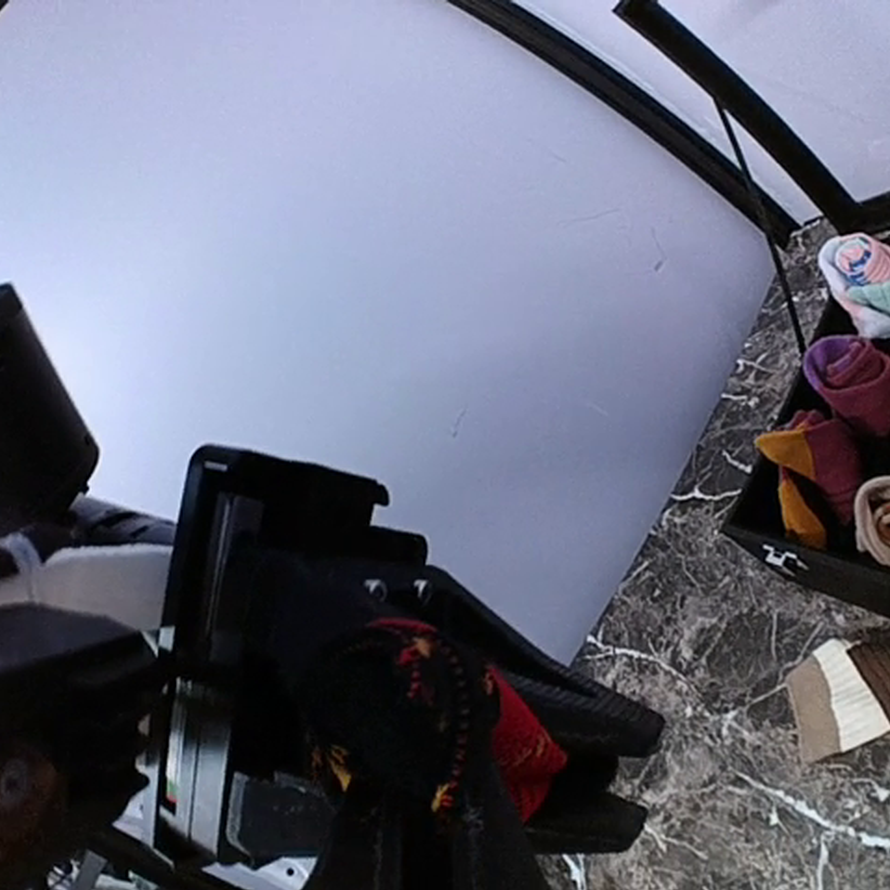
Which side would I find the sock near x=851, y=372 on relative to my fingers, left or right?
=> Right
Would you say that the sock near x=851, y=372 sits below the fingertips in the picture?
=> No
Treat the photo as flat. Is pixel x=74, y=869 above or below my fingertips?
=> Below
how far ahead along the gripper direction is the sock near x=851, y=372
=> Approximately 24.4 centimeters
